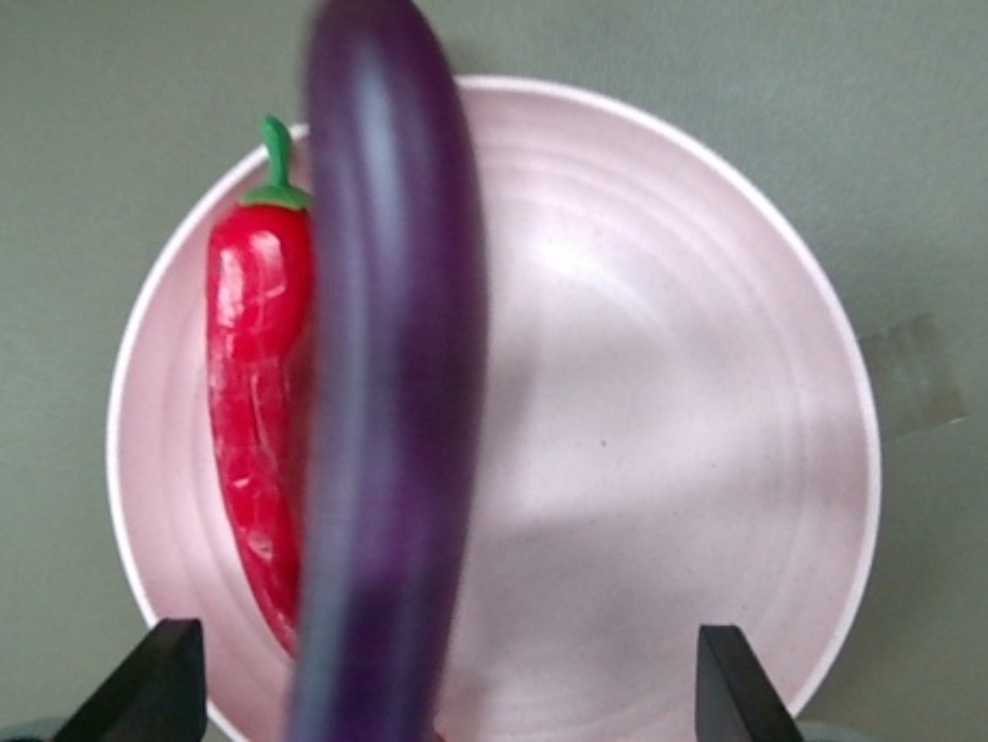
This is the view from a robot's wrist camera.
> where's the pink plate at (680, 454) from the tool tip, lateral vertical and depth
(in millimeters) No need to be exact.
56 mm right / 23 mm up / 58 mm forward
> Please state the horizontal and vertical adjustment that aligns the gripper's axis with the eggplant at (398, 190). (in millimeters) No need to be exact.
11 mm left / 88 mm up
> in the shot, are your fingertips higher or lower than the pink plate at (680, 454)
lower
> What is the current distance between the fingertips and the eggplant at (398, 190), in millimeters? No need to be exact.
89 mm
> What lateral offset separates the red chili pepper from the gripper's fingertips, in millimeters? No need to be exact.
49 mm left
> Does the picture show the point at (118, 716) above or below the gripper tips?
below
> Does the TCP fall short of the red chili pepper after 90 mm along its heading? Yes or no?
no
